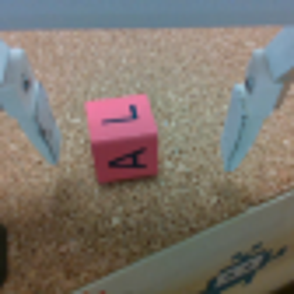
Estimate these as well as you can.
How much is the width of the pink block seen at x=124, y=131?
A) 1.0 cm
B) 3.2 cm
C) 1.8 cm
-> B) 3.2 cm
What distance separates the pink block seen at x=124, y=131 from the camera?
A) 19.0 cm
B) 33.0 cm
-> A) 19.0 cm
